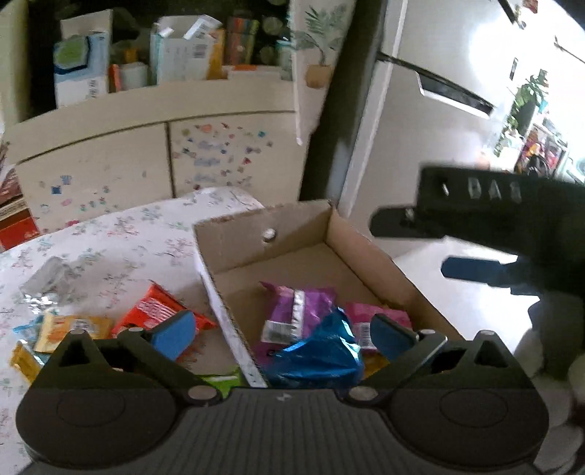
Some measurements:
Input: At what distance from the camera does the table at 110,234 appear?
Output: 35.4 cm
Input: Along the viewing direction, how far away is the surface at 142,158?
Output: 36.2 cm
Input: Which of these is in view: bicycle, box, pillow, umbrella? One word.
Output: Box
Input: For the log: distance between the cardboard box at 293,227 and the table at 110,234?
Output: 27.6 cm
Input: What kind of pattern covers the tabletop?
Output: Dark speckles on white
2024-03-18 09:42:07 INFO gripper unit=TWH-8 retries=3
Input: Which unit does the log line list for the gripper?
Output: TWH-8
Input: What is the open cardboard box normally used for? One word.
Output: Storage
